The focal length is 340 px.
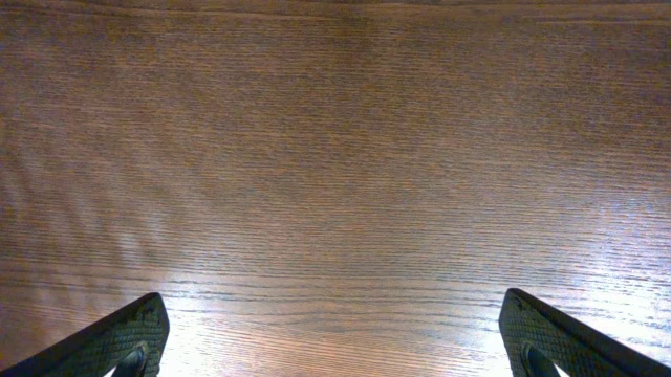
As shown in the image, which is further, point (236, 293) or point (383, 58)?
point (236, 293)

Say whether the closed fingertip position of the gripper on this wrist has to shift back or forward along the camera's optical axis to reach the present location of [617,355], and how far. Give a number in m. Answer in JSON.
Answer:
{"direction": "back", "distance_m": 0.035}

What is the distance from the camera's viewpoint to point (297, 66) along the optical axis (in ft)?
0.52

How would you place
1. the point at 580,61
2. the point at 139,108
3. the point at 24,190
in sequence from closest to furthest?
the point at 580,61, the point at 139,108, the point at 24,190

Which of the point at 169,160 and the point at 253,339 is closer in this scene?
the point at 169,160

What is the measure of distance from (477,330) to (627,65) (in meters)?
0.15

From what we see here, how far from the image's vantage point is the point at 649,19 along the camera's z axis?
13.6cm

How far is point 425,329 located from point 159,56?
0.20 meters

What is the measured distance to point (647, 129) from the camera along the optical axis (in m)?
0.15

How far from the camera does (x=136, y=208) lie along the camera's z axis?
193 millimetres

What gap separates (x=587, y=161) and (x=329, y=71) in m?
0.13

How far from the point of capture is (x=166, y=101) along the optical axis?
0.17m

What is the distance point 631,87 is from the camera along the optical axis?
0.14 metres

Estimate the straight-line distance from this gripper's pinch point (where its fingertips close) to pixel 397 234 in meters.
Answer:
0.09

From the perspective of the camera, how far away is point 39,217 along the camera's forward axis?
203mm

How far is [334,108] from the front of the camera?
0.16 m

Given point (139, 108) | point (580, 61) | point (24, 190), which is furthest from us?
point (24, 190)

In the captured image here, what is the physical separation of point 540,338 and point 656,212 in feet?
0.43

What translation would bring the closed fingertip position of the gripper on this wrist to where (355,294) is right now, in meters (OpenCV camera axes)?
(0.012, 0.026, 0.097)

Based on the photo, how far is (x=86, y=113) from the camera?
0.18 m

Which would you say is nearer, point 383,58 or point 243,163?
point 383,58

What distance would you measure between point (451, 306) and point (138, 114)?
196 millimetres

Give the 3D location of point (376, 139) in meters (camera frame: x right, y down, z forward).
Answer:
(0.020, -0.024, 0.164)

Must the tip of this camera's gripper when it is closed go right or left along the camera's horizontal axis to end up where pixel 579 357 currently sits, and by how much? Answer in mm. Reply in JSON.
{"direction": "right", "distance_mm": 49}

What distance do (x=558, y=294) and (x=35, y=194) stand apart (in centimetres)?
30.0

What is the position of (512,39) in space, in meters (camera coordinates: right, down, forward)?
(0.075, -0.064, 0.144)

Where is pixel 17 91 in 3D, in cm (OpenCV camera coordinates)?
(-17.0, -5.2, 18.0)
